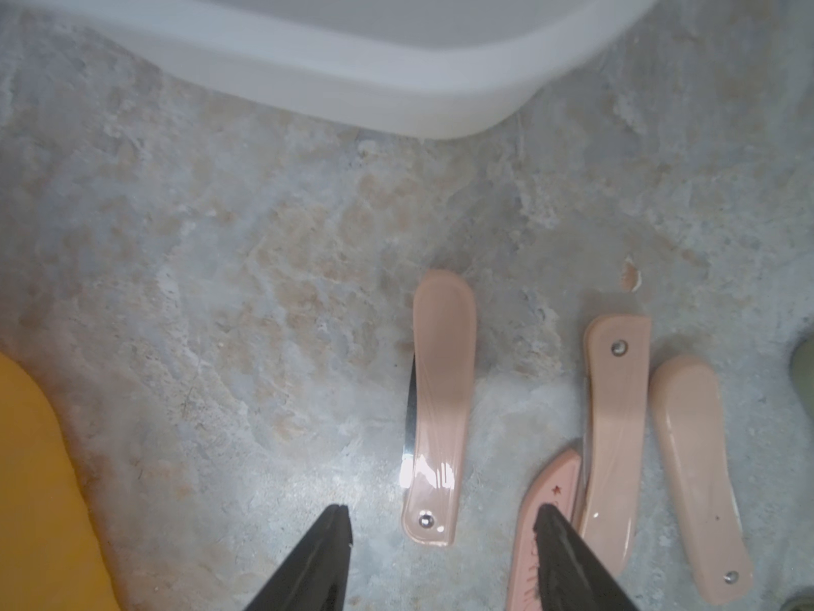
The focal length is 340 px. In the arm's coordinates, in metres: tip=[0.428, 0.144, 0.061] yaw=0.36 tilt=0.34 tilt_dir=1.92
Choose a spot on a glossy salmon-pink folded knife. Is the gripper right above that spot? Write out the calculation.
Glossy salmon-pink folded knife: at (441, 403)
Spot straight below the gripper: (442, 450)
Offset right in the image ~ -0.001 m
Offset up in the image ~ 0.017 m
Image right, in the arm's axes = (cos(yaw), sin(yaw)) = (cos(0.36), sin(0.36)) = (0.936, 0.352)
Image up, in the arm's axes = (-sin(yaw), cos(yaw)) = (-0.352, 0.936)
Move = offset right * image right + offset up * image up = -0.001 * (0.936, 0.352) + 0.017 * (-0.352, 0.936) = (-0.007, 0.016) m
Goal = tip + move = (0.428, 0.144) + (-0.007, 0.016) = (0.421, 0.160) m
Distance to move = sqrt((-0.007)**2 + 0.016**2) = 0.017 m
Lined up (within 0.02 m)? 0.017 < 0.02, so yes
